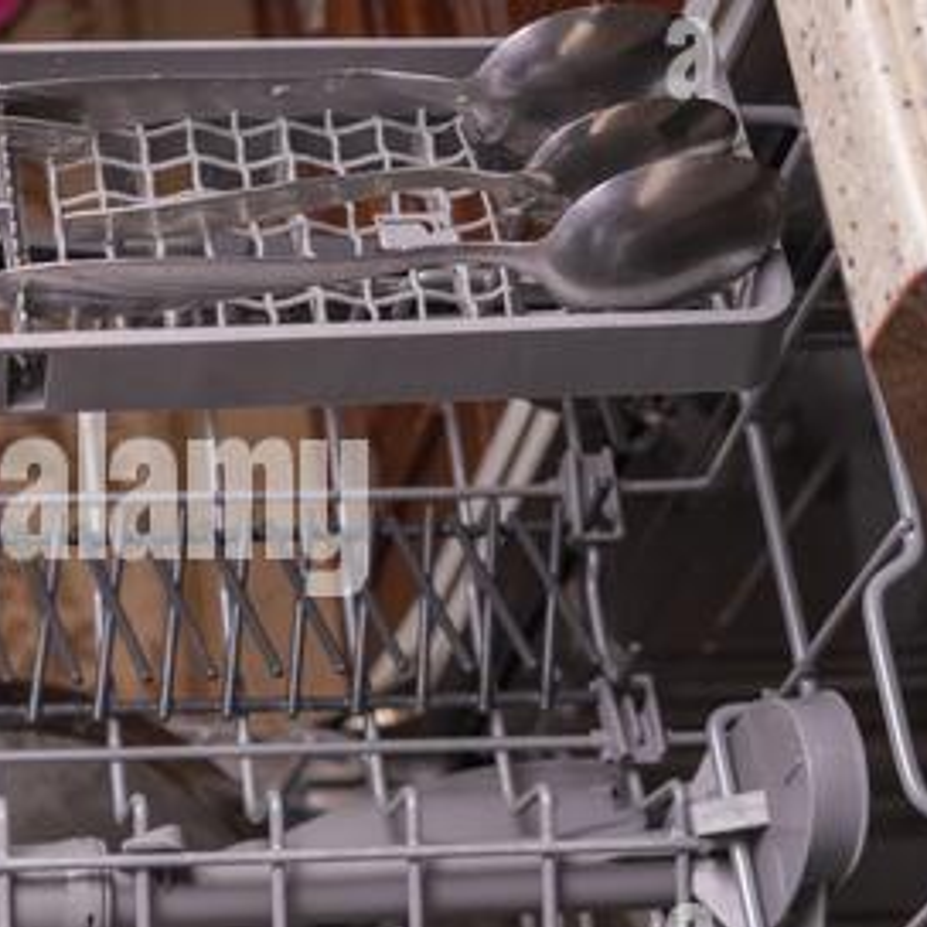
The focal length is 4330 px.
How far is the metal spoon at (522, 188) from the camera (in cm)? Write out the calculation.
Edges: (67, 238), (730, 108)
Actual size across the line of sight ≈ 18.6 cm
Apparent size = sqrt((730 - 67)^2 + (238 - 108)^2) = 676 px
Depth = focal length * actual size / apparent size = 4330 * 18.6 / 676 = 119.1 cm
